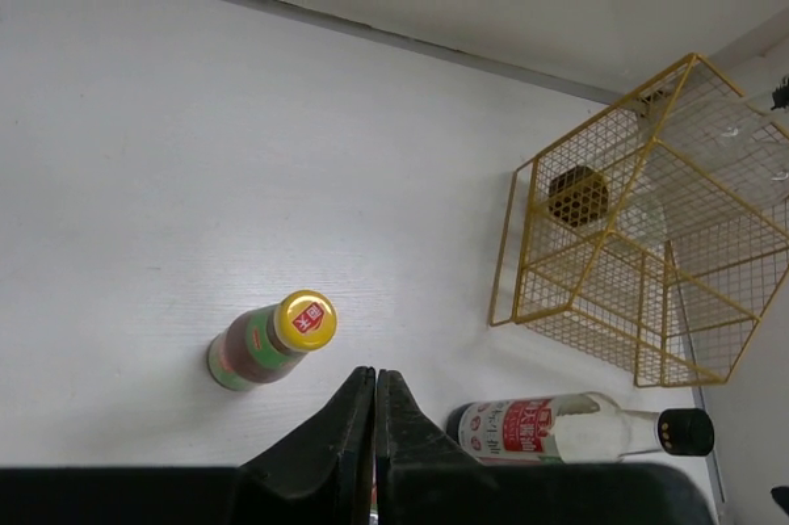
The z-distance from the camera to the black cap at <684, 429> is 32.4 cm.
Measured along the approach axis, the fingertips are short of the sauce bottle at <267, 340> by 9.7 cm.
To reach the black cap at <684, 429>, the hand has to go right.
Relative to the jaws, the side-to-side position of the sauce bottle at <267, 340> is 6.9 cm to the left.
